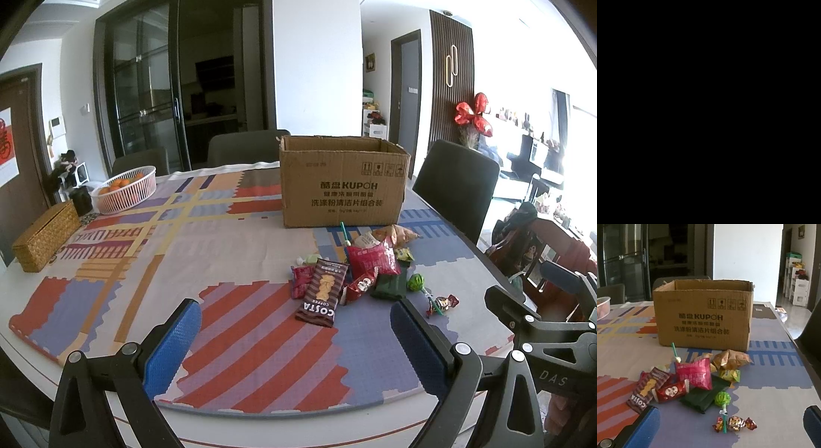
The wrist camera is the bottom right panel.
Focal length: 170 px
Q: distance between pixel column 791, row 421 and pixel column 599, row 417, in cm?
Around 32.8 centimeters.
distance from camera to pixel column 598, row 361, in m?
Looks like 0.401 meters.
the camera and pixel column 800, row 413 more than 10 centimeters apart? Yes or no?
yes
